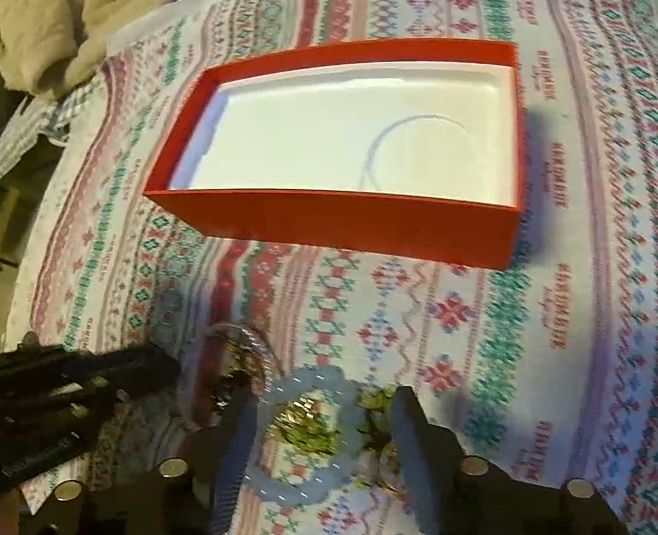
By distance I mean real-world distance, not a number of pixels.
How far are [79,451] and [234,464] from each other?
0.077m

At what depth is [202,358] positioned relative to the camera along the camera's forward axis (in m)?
0.191

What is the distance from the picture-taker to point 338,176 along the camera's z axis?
0.159 metres

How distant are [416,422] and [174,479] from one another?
0.064 m

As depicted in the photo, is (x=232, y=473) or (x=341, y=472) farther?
(x=341, y=472)

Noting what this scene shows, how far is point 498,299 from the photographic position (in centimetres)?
14.7

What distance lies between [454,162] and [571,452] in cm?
12.8

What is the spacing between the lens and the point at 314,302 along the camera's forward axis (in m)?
0.177

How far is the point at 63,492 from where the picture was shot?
0.057 metres

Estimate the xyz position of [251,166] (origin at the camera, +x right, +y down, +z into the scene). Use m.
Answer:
(-0.039, -0.051, 0.178)

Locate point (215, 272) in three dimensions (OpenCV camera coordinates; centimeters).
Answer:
(-6.5, 0.2, 20.5)

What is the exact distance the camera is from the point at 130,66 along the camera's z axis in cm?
36.2

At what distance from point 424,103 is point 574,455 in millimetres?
166

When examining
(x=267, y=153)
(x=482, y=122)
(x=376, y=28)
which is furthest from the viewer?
(x=376, y=28)

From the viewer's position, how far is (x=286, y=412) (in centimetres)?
16.3

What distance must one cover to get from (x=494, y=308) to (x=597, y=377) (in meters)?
0.055

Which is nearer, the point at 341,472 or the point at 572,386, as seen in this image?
the point at 572,386

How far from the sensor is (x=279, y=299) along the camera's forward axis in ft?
0.607

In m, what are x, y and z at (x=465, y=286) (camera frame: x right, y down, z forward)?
(0.060, 0.008, 0.155)

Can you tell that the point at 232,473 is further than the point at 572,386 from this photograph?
No

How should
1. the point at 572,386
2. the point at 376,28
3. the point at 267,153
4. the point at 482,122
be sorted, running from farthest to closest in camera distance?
the point at 376,28
the point at 267,153
the point at 482,122
the point at 572,386

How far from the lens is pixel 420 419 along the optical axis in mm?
94

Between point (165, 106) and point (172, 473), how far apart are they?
31.5cm
